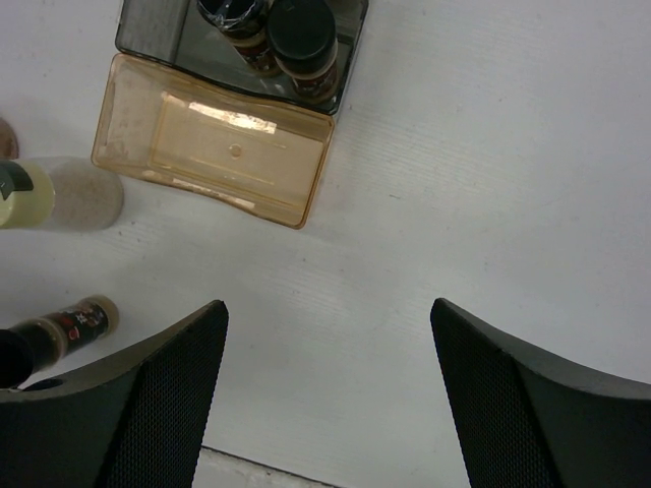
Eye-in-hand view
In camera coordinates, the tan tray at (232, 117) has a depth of 13.2 inches.
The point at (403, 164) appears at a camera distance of 13.0 inches.
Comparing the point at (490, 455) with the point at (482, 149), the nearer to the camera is the point at (490, 455).
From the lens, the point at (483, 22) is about 12.4 inches away.
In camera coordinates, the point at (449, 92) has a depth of 12.7 inches.
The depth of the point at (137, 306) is 14.2 inches.
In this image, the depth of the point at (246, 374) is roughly 14.2 inches.
